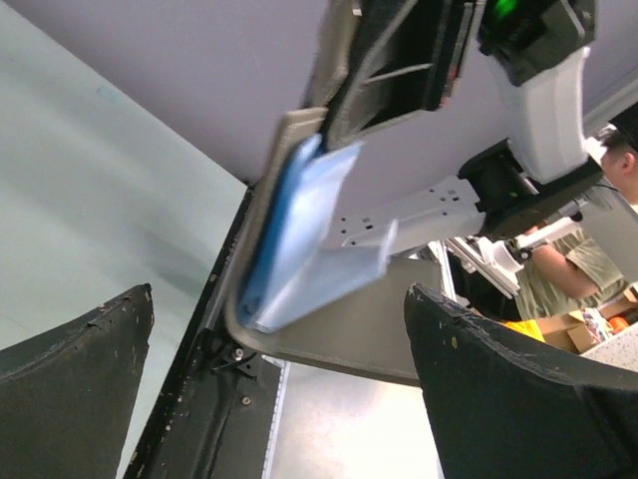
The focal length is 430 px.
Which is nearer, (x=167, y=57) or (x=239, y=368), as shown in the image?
(x=239, y=368)

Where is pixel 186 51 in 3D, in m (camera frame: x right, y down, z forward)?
(-0.216, -0.307, 0.681)

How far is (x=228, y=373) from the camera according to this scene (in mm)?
497

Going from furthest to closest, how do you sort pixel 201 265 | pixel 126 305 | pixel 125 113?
pixel 125 113 → pixel 201 265 → pixel 126 305

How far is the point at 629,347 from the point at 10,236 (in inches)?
161.88

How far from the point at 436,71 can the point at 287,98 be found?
54.4 centimetres

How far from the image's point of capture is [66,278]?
426mm

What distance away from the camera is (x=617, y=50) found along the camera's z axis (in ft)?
2.124

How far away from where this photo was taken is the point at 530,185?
48.1 cm

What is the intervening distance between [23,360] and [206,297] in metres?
0.481

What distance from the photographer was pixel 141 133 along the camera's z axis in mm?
642

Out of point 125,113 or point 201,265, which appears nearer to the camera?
point 201,265

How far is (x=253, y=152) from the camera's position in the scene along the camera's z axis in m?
0.781

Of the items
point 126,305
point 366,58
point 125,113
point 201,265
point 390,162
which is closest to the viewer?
point 126,305

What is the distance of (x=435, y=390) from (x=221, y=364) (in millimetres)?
412

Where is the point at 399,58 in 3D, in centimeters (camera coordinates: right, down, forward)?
(3.7, -8.4, 20.1)

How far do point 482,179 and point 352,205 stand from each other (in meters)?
0.353

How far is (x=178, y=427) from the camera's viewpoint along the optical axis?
421 millimetres

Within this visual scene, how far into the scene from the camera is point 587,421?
0.209 feet

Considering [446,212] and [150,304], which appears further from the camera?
[446,212]

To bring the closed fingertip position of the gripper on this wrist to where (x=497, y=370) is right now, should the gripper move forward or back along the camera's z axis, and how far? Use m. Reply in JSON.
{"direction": "back", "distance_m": 0.060}

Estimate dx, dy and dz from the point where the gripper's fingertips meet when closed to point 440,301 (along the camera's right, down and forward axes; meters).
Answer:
(0.049, -0.001, -0.023)

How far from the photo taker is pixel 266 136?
762 millimetres

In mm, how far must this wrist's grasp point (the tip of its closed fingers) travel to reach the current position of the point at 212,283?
441

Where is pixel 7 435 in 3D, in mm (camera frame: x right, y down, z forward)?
(-52, 33, 66)

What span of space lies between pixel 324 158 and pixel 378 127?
5.4cm

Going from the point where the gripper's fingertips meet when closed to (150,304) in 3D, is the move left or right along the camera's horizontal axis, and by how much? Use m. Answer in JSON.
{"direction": "left", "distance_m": 0.043}
